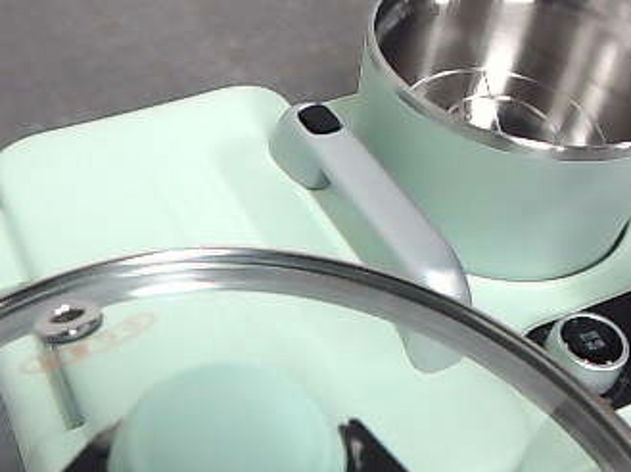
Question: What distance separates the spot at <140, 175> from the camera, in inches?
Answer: 16.6 in.

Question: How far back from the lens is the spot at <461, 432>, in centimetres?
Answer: 26.1 cm.

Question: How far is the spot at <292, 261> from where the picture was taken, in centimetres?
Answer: 19.7 cm.

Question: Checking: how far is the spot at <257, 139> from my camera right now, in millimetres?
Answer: 449 mm.

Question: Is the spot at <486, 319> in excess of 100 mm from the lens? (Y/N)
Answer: Y.

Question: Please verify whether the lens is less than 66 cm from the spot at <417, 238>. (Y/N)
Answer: Y.

